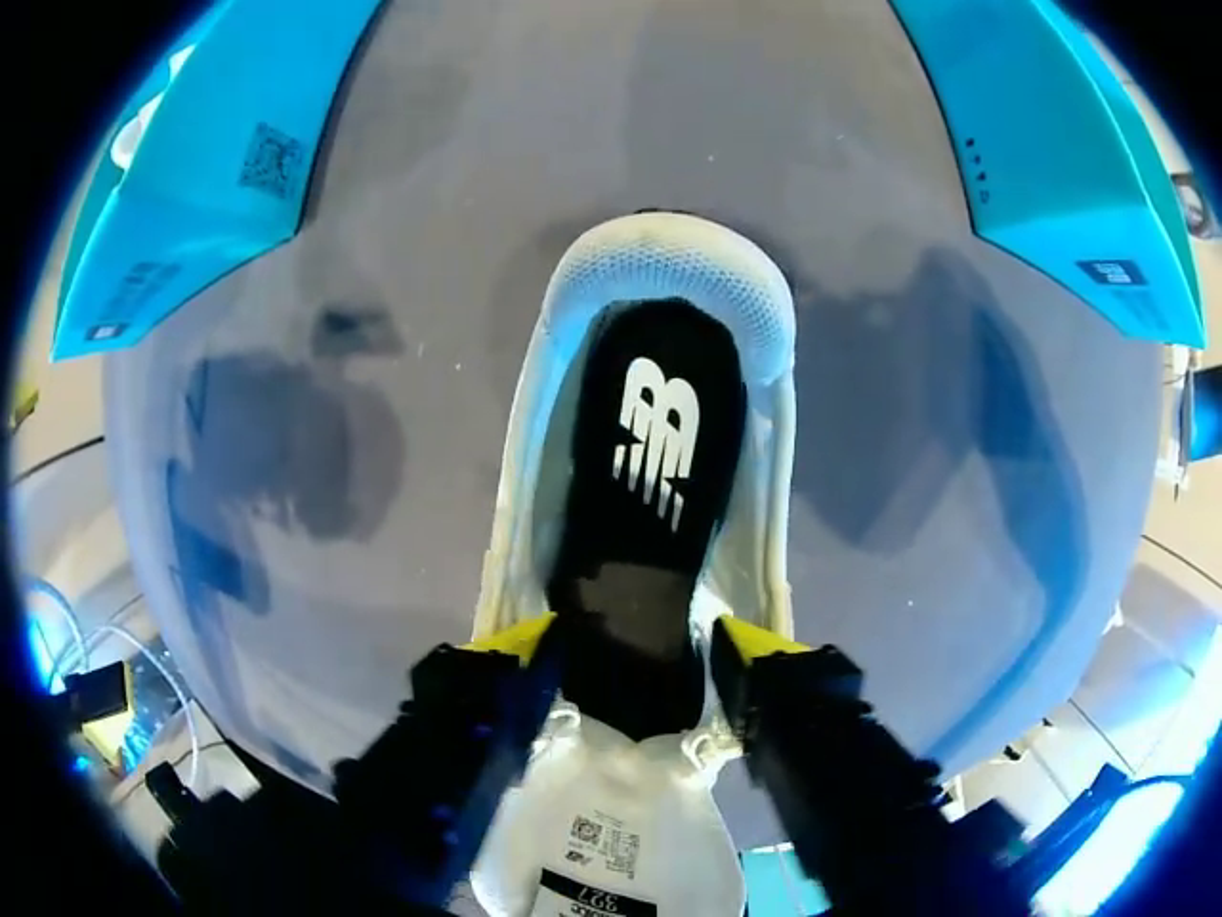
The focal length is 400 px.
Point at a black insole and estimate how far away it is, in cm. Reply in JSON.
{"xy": [663, 396], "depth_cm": 13.6}
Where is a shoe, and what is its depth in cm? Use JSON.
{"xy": [642, 495], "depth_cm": 14.6}
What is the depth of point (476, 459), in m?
0.180
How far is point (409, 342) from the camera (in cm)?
16.4
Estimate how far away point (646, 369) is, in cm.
13.5
